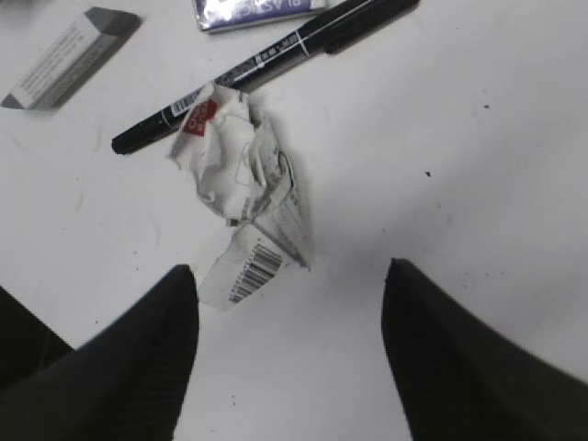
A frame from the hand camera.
Give me the direct distance from the spot at pixel (163, 19) to the spot at pixel (17, 215). (in m) Just the number. Answer: 0.112
What's the z-distance of the spot at pixel (163, 19) from the camera in m? Just the number. Answer: 0.179
what depth is the spot at pixel (514, 120) at
(in m) Just the number. Answer: 0.172
I'd like to know the distance between the spot at pixel (102, 181) and the spot at pixel (505, 220). (in m) Just the number. Answer: 0.170
How far is the spot at pixel (551, 216) from me, looking through this camera in m? Just the number. Answer: 0.179
I'd like to know which is nearer the camera: the spot at pixel (17, 215) or the spot at pixel (16, 344). Answer: spot at pixel (17, 215)
